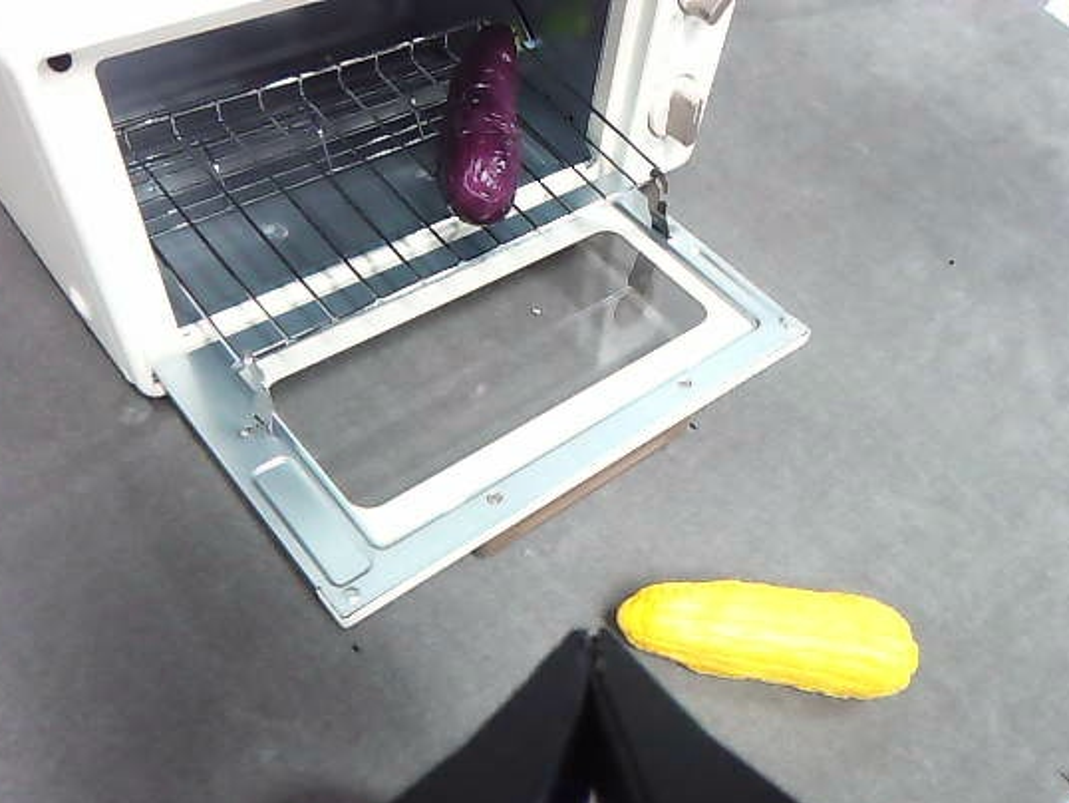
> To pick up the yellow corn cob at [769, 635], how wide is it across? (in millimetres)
Something like 43 millimetres.
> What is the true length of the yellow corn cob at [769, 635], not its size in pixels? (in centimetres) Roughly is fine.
14 centimetres.
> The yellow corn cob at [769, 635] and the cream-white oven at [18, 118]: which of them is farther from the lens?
Looks like the yellow corn cob.
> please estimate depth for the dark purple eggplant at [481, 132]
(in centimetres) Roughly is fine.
Depth: 48 centimetres.
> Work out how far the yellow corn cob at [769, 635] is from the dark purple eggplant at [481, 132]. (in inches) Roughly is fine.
Approximately 12 inches.
